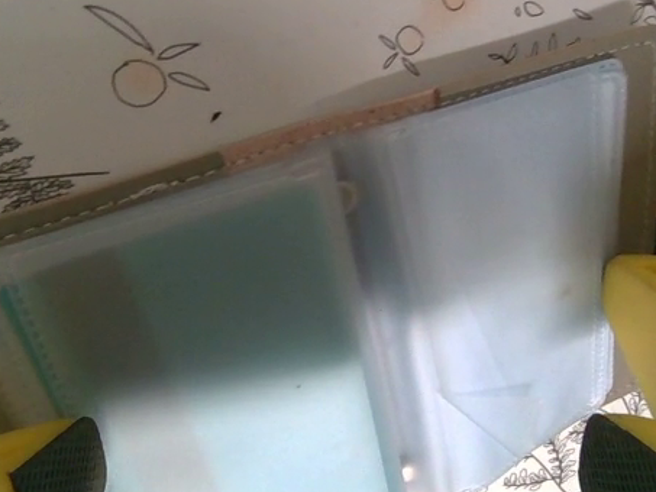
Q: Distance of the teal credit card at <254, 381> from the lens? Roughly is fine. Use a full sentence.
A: The distance from the camera to the teal credit card at <254, 381> is 0.11 m.
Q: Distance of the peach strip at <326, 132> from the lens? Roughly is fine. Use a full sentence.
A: The distance from the camera to the peach strip at <326, 132> is 0.11 m.
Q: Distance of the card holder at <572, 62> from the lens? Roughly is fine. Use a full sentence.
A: The distance from the camera to the card holder at <572, 62> is 0.12 m.
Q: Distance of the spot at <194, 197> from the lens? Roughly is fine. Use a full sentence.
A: The distance from the camera to the spot at <194, 197> is 0.09 m.
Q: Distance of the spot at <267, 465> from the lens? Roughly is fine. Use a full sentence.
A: The distance from the camera to the spot at <267, 465> is 0.11 m.
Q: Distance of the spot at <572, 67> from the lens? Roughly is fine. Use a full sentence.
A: The distance from the camera to the spot at <572, 67> is 0.12 m.
